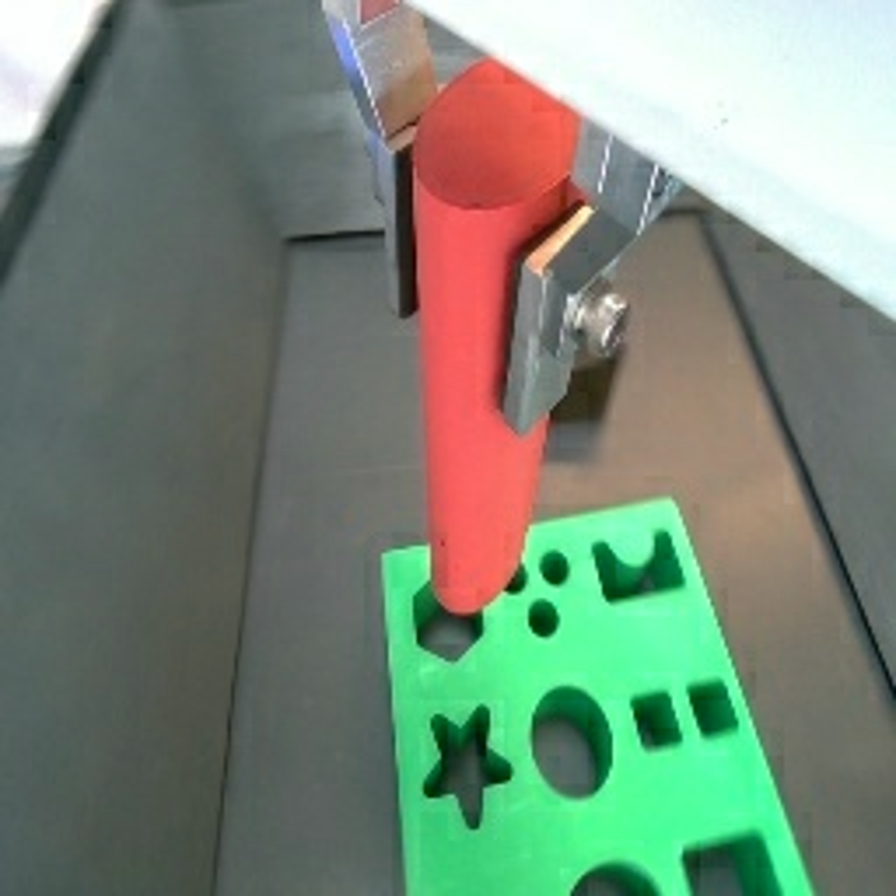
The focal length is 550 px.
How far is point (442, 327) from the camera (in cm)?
14.5
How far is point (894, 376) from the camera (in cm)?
46.2
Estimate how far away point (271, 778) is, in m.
0.389
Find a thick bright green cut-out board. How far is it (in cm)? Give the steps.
Position in the image: (607, 638)
Endpoints: (397, 722), (743, 697)
Size in pixels = sqrt((743 - 397)^2 + (722 - 697)^2) = 347 px
Real size: about 22.8 cm
Depth = focal length * real size / size in pixels = 550 * 22.8 / 347 = 36.1 cm
